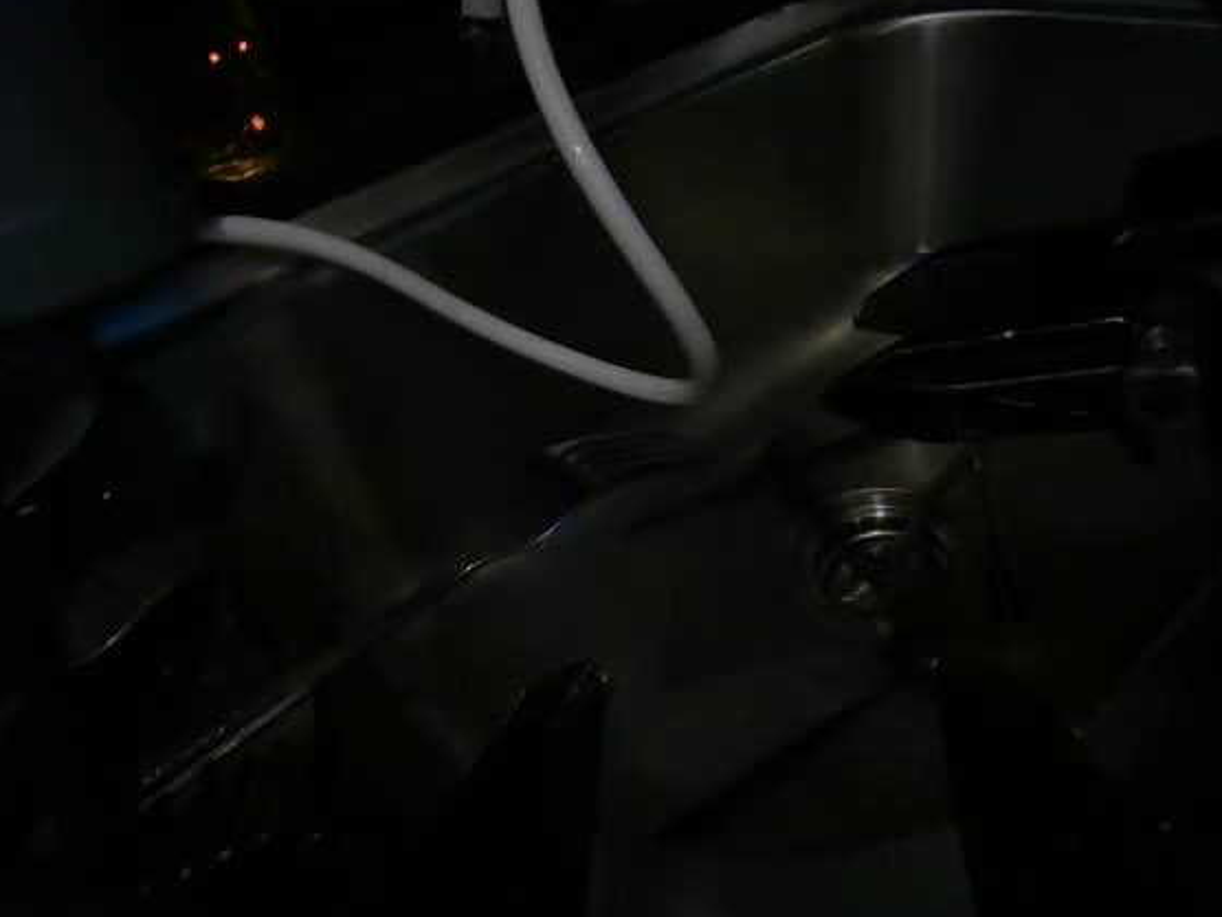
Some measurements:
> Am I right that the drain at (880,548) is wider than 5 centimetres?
yep
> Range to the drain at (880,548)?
about 49.1 centimetres
